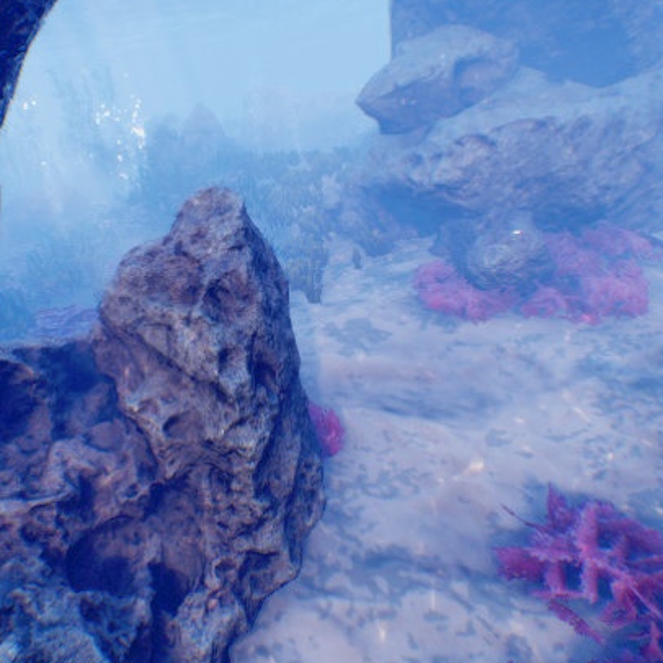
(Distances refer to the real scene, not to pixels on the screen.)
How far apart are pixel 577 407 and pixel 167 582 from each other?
21.2 feet

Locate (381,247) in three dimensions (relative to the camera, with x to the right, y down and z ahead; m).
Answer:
(1.25, -2.29, 13.96)

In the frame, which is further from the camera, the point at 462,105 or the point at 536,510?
the point at 462,105

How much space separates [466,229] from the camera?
481 inches

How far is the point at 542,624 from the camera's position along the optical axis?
232 inches

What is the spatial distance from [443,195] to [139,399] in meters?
9.06

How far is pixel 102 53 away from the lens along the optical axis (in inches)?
2208

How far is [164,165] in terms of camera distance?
70.0 feet

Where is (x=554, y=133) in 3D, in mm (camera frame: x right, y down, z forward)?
(4630, -4248, 11310)

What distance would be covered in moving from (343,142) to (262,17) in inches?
1253

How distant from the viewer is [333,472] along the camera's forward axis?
7335 millimetres

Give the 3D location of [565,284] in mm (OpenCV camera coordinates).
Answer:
(4641, -1031, 11270)

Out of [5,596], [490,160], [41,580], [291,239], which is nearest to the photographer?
[5,596]

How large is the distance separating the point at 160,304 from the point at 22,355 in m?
1.88

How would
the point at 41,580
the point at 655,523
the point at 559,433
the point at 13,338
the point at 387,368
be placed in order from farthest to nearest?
1. the point at 387,368
2. the point at 559,433
3. the point at 655,523
4. the point at 13,338
5. the point at 41,580

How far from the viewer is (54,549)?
463cm

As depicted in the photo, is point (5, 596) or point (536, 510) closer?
point (5, 596)

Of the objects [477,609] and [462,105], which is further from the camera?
[462,105]

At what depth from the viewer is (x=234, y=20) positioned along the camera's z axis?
4940 cm

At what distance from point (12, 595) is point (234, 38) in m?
72.1

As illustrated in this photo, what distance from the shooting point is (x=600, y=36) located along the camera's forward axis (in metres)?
12.6

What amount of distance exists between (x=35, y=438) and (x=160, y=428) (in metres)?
1.50

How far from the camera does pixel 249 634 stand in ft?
17.6
